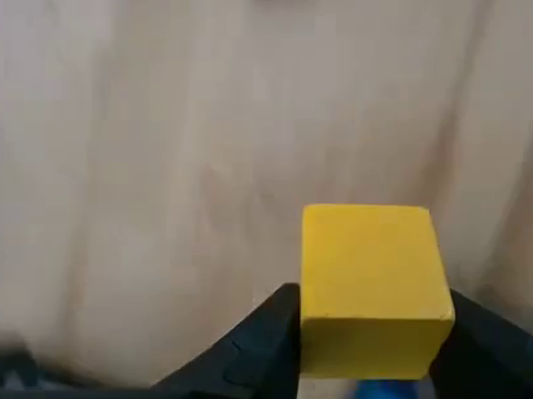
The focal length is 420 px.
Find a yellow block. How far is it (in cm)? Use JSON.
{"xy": [376, 306], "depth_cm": 7.9}
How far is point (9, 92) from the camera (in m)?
0.245
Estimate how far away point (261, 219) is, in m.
0.246
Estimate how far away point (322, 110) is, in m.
0.228
